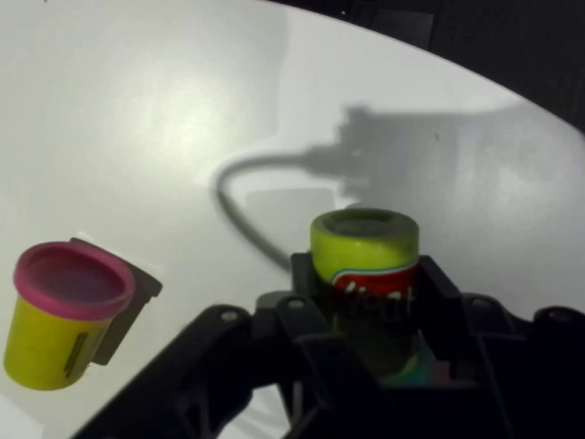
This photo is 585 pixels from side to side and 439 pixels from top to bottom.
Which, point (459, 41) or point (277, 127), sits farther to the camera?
point (459, 41)

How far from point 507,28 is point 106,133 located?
86.0 cm

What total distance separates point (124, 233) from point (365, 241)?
0.436 ft

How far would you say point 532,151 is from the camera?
0.688ft

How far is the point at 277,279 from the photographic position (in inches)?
8.85

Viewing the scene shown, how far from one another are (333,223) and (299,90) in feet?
0.248

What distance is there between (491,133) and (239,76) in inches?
4.71

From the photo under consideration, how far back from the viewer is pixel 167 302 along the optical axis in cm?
22.9

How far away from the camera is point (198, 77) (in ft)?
0.682

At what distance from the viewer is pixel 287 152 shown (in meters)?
0.213

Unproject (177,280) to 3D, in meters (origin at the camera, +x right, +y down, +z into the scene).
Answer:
(-0.059, 0.031, 0.227)

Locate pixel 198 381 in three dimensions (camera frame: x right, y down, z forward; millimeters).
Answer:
(-20, 35, 95)

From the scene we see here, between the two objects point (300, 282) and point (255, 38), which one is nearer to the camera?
point (300, 282)

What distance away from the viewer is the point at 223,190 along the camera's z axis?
8.56 inches

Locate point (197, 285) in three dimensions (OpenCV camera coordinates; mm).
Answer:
(-48, 34, 227)

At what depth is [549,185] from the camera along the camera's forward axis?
8.35 inches

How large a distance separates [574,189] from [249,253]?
15.7cm

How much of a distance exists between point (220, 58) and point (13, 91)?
102mm

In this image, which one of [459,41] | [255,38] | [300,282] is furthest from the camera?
[459,41]

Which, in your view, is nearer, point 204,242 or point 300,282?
point 300,282

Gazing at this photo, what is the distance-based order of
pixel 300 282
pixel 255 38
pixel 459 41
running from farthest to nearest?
1. pixel 459 41
2. pixel 255 38
3. pixel 300 282

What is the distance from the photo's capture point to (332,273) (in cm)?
15.0

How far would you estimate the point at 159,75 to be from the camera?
8.21 inches
